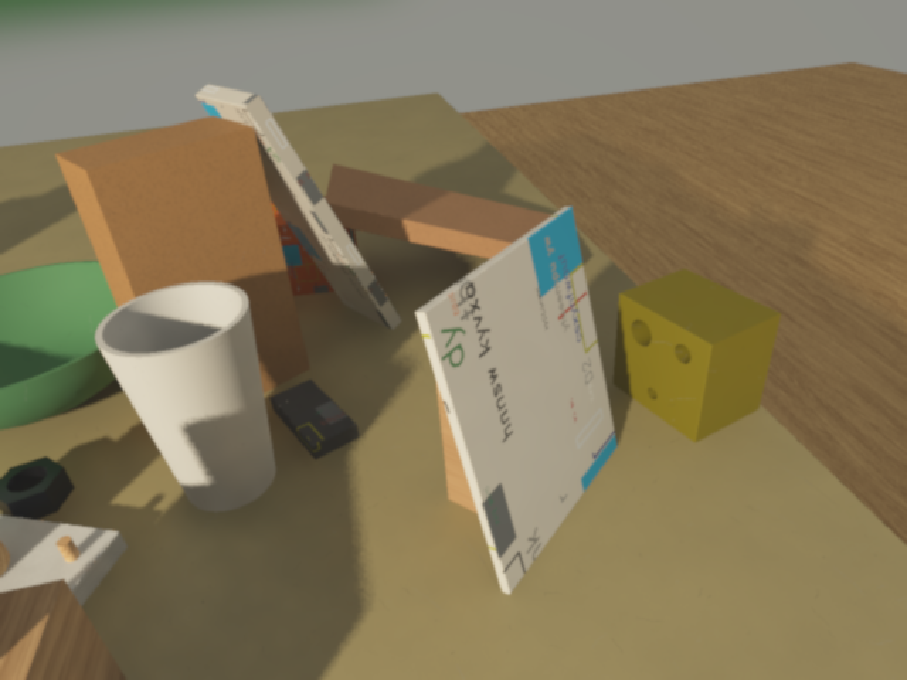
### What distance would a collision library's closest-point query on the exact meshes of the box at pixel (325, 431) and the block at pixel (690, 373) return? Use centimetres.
approximately 17 cm

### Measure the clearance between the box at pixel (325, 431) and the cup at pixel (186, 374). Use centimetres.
approximately 2 cm

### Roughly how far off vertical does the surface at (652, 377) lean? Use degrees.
approximately 0°

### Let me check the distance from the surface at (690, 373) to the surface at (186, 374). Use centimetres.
approximately 26 cm

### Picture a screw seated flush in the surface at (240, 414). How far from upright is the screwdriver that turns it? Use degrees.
approximately 84°

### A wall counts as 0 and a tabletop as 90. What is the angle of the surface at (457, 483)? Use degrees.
approximately 0°

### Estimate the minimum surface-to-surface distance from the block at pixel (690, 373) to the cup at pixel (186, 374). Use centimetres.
approximately 21 cm

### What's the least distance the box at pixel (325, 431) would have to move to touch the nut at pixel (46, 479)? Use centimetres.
approximately 12 cm

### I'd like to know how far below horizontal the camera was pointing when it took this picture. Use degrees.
approximately 33°

